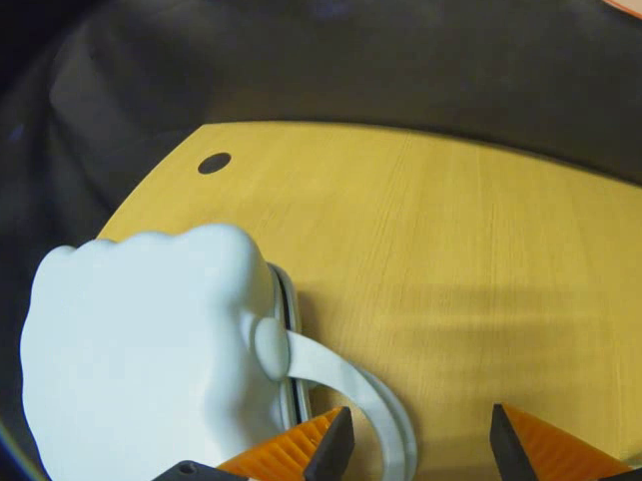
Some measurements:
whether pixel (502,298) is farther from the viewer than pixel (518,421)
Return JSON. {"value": true}
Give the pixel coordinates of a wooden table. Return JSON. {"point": [508, 265]}
